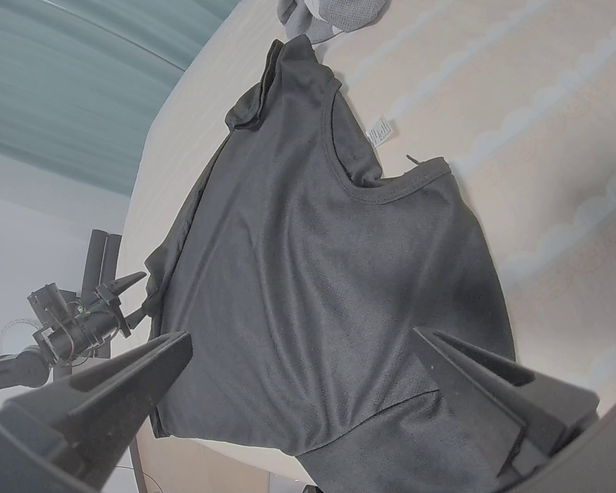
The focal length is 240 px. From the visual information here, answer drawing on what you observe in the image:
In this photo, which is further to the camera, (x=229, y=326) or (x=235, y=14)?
(x=235, y=14)

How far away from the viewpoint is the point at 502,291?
0.384 feet

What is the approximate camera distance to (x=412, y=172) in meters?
0.160

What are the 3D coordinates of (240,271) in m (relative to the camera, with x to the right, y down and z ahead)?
(-0.076, 0.029, 0.267)

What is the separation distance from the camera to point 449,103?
0.491 feet

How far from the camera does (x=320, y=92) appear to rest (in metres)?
0.222

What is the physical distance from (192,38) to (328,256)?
5.312 ft

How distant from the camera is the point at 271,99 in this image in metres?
0.284

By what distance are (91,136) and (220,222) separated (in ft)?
7.045

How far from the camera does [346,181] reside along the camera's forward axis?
19.6cm

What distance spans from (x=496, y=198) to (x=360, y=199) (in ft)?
0.323

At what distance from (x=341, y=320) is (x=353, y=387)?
5.0cm

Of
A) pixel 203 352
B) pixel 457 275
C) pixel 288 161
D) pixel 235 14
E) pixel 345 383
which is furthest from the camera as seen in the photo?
pixel 235 14

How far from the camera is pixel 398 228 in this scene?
164mm

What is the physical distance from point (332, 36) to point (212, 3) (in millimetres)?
1309

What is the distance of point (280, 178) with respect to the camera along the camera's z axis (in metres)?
0.251

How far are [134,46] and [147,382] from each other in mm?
1800

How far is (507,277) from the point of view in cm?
11.7

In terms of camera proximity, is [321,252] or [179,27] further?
[179,27]

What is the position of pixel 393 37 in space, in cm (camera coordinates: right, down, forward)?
(9.5, -21.5, 18.6)

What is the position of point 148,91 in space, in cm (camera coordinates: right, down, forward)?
(-110.9, -105.0, 122.0)

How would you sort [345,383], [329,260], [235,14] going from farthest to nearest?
[235,14] > [329,260] > [345,383]

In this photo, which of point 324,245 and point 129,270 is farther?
point 129,270
